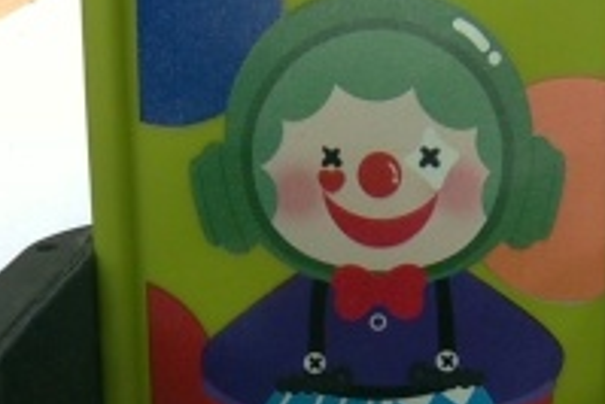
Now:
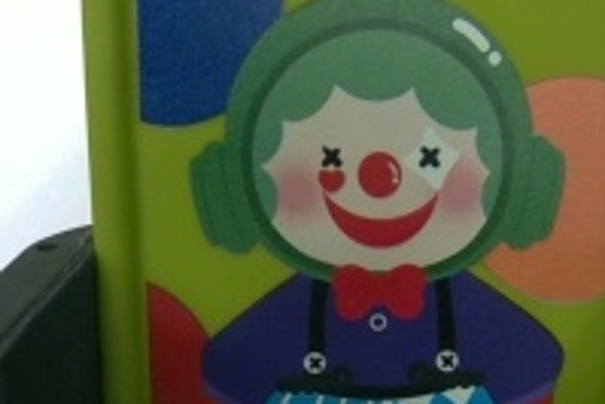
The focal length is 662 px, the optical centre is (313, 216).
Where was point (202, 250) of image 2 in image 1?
moved
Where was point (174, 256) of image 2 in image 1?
moved
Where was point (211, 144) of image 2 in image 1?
moved
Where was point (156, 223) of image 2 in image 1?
moved
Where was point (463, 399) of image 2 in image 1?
moved
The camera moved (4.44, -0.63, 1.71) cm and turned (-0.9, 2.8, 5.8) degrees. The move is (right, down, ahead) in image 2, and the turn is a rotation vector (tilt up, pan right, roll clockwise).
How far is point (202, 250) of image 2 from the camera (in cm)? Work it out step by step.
In image 1: it moved, so can't triangulate
Depth: about 8.0 cm
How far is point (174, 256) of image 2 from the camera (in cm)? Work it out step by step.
In image 1: it moved, so can't triangulate
Depth: about 8.0 cm
